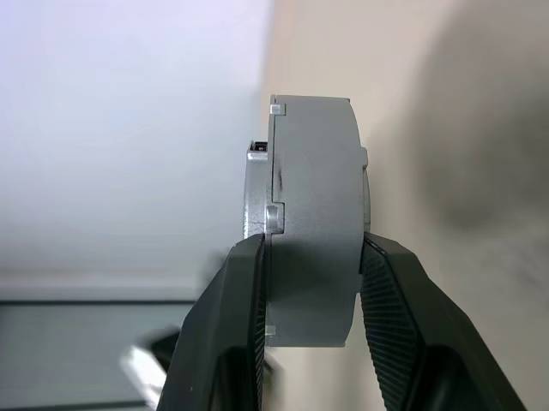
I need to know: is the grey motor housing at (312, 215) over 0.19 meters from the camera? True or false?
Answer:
False
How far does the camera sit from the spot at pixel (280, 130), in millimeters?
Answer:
It's about 100 millimeters away.
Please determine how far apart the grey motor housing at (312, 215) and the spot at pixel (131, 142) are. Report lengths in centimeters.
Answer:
roughly 87.7 centimeters
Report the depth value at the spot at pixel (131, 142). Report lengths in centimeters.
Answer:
It's about 86.8 centimeters away.
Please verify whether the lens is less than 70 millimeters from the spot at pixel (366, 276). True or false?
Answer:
False
